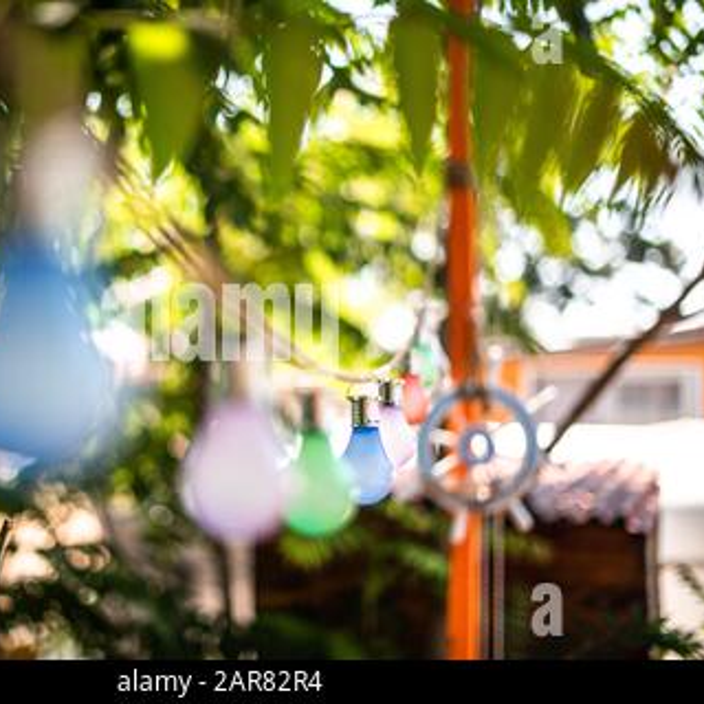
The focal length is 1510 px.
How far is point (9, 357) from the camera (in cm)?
104.6
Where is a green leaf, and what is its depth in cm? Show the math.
Pixel: (289, 91)
Opposite edges: (280, 190), (298, 18)
Apparent size = sqrt((298 - 280)**2 + (190 - 18)**2) = 173 px
Actual size ~ 7.8 cm
Depth = focal length * actual size / apparent size = 1510 * 7.8 / 173 = 68.1 cm
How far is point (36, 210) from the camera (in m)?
1.127
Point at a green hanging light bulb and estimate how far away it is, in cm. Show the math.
Pixel: (320, 482)
Opposite edges: (313, 394), (322, 535)
Apparent size = sqrt((322 - 313)**2 + (535 - 394)**2) = 141 px
Actual size ~ 10.6 cm
Depth = focal length * actual size / apparent size = 1510 * 10.6 / 141 = 113.5 cm
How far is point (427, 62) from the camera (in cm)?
69.6
